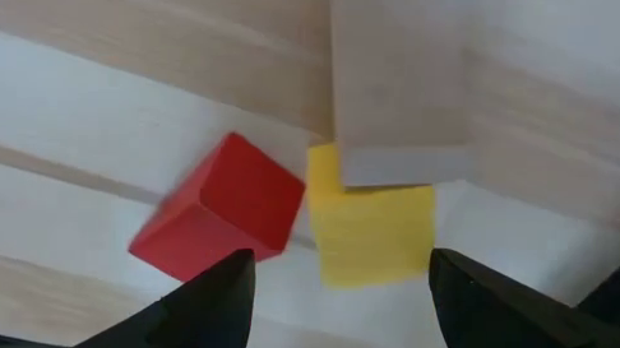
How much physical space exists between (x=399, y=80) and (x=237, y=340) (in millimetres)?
67

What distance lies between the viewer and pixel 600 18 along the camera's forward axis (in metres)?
0.106

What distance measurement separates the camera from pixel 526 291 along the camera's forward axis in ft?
0.258

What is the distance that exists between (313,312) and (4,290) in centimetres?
13.0

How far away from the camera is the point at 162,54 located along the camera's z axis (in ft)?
0.366

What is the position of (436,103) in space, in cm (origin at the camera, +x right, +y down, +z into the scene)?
(2.8, -1.5, 9.3)

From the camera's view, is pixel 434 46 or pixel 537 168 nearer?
pixel 434 46

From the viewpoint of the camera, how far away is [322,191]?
4.08 inches

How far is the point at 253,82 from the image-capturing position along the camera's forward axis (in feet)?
0.381

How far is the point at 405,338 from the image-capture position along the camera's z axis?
187 millimetres

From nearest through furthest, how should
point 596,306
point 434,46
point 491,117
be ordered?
point 434,46 → point 491,117 → point 596,306

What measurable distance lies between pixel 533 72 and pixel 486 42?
1.7 cm

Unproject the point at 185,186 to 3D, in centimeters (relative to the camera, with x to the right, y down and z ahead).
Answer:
(-3.9, 0.4, 12.9)

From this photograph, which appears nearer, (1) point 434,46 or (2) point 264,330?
(1) point 434,46

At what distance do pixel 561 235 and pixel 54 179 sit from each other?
6.98 inches

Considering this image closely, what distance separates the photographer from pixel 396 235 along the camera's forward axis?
0.106 m

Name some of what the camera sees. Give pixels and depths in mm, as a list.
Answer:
- small yellow square block [373,227]: 104 mm
- small red block [222,207]: 110 mm

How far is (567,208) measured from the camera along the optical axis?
0.466ft
